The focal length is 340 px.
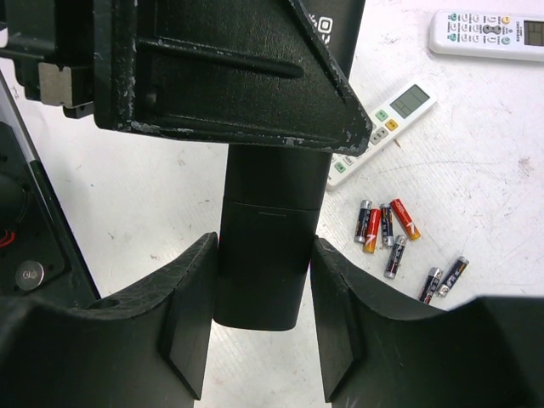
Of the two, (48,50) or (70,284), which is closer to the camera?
(48,50)

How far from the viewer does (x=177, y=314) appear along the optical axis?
81mm

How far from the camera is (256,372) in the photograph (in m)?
0.311

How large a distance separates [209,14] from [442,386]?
9.9cm

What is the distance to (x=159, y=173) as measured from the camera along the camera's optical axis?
0.363 meters

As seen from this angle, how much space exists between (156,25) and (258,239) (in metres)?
0.082

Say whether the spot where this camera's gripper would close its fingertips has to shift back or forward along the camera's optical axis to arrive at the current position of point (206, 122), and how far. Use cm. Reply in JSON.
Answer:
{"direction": "back", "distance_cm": 4.9}

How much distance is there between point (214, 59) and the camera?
9.4 centimetres

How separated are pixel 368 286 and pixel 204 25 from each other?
85mm

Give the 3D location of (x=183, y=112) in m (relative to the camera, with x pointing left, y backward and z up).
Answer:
(0.026, -0.098, 0.027)

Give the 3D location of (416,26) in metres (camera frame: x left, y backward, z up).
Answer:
(-0.169, -0.382, 0.203)

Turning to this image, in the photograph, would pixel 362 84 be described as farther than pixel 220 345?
Yes

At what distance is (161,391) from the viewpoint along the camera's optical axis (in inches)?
2.89

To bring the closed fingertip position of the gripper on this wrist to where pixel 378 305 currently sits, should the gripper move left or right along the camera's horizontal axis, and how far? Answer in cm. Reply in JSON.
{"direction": "right", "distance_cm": 2.7}

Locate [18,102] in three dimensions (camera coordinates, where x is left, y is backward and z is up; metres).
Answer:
(0.302, -0.396, 0.120)

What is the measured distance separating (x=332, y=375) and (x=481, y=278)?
0.933 ft

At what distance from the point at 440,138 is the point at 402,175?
5.9 cm

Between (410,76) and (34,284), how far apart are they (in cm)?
45.6

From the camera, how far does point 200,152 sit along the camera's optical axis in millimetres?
365

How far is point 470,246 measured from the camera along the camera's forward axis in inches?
12.74

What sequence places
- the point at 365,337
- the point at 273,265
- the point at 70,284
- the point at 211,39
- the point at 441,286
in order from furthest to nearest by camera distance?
the point at 70,284 → the point at 441,286 → the point at 273,265 → the point at 211,39 → the point at 365,337

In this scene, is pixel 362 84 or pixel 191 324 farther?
pixel 362 84

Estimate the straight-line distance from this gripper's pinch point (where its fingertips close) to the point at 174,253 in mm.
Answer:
217

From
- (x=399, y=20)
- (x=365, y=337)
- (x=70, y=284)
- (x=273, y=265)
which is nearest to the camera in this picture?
(x=365, y=337)

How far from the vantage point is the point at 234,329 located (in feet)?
1.054

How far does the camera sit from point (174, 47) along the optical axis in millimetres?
89

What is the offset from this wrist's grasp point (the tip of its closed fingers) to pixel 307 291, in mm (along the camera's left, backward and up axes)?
(-39, -176, -68)
